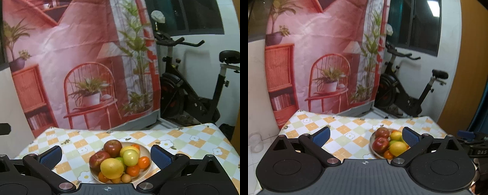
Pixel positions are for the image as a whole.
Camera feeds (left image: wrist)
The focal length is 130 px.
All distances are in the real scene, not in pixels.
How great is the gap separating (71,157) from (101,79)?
2.284 feet

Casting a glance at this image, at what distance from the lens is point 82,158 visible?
0.443 metres

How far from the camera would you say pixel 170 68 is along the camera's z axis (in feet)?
4.226

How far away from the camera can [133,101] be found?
1.236 meters

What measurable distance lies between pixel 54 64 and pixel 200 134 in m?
0.933

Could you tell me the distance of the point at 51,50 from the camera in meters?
0.812

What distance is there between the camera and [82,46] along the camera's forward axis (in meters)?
0.917

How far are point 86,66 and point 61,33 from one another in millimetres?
313

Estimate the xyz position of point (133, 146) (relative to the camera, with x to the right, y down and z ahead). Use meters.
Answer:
(0.048, 0.162, 0.433)

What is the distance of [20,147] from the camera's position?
1018 mm

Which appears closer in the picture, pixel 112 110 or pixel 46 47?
pixel 46 47

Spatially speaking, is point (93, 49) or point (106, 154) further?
point (93, 49)

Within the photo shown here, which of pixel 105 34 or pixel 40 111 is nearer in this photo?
pixel 40 111

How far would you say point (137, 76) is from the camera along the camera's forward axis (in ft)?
3.962

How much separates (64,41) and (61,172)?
82.4 centimetres

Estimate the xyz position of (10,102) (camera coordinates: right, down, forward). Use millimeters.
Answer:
(-969, 10, 937)

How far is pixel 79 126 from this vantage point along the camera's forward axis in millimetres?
1019
